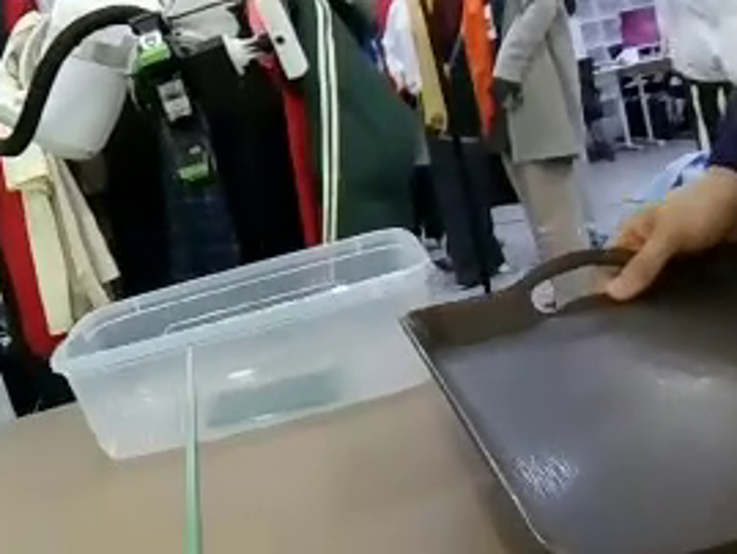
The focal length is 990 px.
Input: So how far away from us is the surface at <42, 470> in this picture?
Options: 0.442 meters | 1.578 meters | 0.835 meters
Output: 0.835 meters
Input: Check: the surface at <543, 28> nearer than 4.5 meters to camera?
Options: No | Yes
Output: Yes
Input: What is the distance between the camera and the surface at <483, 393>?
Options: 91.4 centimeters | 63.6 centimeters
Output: 63.6 centimeters
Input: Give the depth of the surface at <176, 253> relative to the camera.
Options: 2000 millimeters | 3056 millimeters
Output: 2000 millimeters
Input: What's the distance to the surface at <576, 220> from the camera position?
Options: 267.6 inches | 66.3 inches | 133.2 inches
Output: 133.2 inches
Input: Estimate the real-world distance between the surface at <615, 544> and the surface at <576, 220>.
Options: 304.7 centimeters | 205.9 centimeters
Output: 304.7 centimeters
